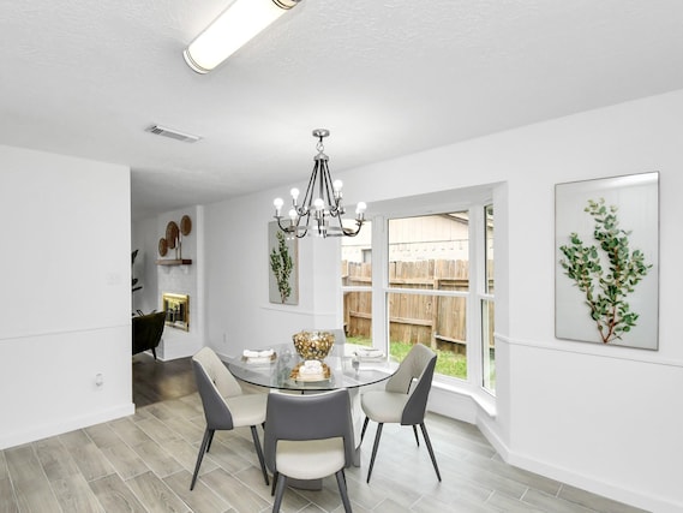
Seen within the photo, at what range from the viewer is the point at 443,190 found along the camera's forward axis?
313 cm

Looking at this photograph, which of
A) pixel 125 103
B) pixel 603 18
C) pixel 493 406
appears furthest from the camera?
pixel 493 406

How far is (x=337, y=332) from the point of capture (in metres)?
3.72

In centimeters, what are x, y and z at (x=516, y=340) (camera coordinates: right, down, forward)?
(127, 61, 275)

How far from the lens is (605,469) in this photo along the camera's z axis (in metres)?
2.40

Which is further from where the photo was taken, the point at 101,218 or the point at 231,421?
the point at 101,218

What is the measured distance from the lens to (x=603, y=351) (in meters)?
2.41

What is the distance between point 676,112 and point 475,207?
157 cm

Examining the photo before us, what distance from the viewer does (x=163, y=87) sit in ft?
6.46

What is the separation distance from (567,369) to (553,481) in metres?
0.75

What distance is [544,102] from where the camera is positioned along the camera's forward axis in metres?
2.31

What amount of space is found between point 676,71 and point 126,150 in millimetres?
3700

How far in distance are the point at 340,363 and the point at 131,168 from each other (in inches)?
112

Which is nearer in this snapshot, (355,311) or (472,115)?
(472,115)

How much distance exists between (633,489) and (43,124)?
14.6 feet

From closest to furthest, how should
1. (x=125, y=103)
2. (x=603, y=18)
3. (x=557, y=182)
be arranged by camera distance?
(x=603, y=18) → (x=125, y=103) → (x=557, y=182)

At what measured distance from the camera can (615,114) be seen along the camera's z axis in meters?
2.38

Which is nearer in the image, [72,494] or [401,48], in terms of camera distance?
[401,48]

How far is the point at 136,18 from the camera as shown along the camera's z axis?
4.63ft

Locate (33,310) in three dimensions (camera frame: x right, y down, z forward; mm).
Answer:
(-2617, 458, 3037)

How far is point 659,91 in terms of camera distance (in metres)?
2.21

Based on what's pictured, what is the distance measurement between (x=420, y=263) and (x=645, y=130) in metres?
2.09

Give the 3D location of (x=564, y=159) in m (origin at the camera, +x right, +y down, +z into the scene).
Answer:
(1.49, -0.65, 2.55)
